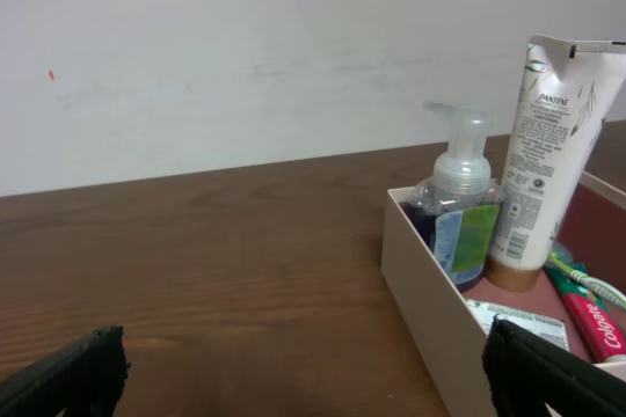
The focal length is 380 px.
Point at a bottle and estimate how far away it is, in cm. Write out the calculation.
Pixel: (455, 198)
Edge pixels: (416, 186), (497, 209)
Apparent size = sqrt((497 - 416)**2 + (209 - 186)**2) = 84 px
Actual size ~ 6.6 cm
Depth = focal length * actual size / apparent size = 380 * 6.6 / 84 = 29.9 cm
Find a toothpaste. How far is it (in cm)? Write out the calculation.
Pixel: (587, 307)
Edge pixels: (575, 321), (604, 304)
Apparent size = sqrt((604 - 575)**2 + (321 - 304)**2) = 34 px
Actual size ~ 2.8 cm
Depth = focal length * actual size / apparent size = 380 * 2.8 / 34 = 31.3 cm
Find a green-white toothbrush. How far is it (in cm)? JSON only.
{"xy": [561, 256], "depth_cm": 35.3}
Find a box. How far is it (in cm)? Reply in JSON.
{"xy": [612, 233], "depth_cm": 32.0}
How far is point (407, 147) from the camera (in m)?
0.67
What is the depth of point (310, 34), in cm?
54.4
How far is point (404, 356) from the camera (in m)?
0.29
